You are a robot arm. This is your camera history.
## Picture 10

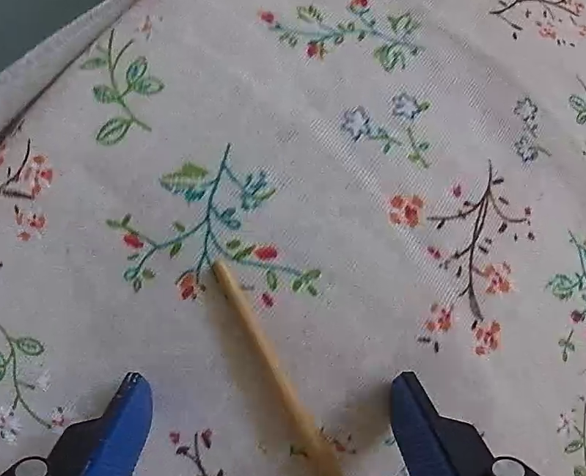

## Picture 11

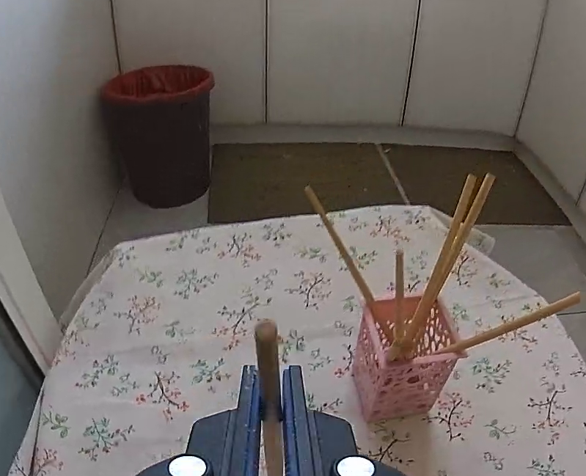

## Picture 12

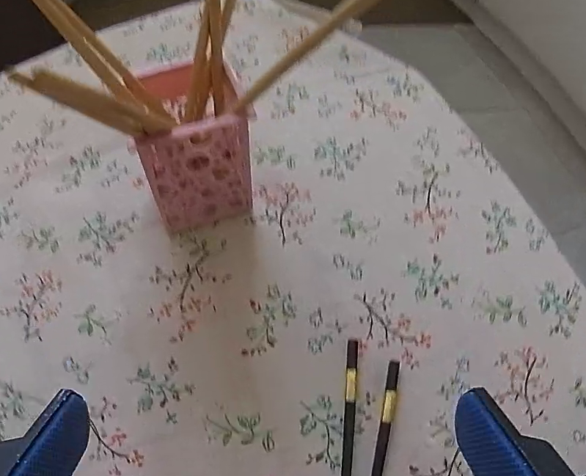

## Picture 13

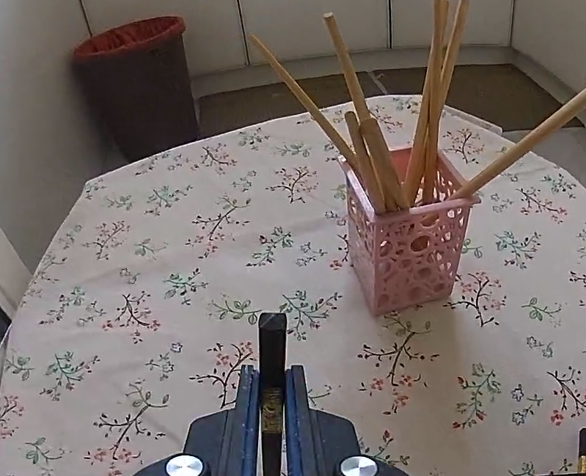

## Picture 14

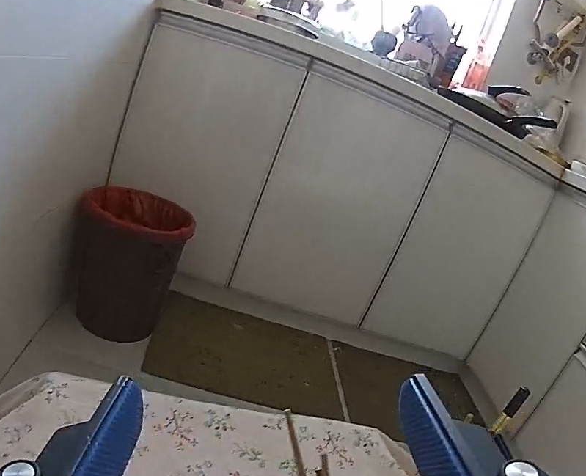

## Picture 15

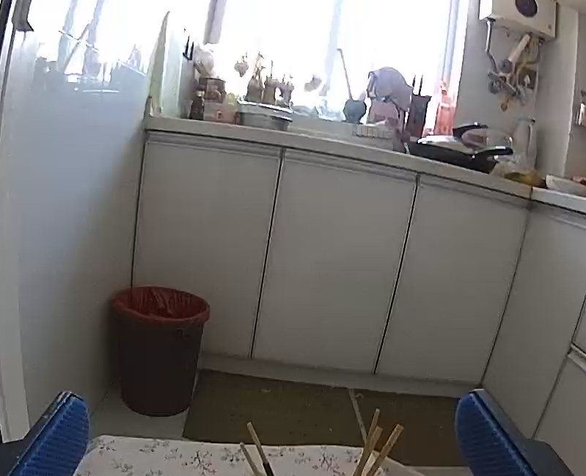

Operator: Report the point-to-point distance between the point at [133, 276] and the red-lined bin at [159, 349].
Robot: Estimated: 341mm.
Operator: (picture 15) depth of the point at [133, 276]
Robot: Approximately 1319mm.
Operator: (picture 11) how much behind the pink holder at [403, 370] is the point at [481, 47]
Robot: My estimate is 796mm.
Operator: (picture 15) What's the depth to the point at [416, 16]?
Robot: About 1820mm from the camera.
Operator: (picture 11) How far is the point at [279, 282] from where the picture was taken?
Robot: Roughly 535mm from the viewpoint.
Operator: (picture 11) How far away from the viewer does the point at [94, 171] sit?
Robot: I'd say 957mm.
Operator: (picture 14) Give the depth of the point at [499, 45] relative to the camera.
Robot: Around 1561mm.
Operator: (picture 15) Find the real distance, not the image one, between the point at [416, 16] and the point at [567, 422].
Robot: Somewhere around 1718mm.
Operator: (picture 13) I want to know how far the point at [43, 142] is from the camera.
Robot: 744mm or so.
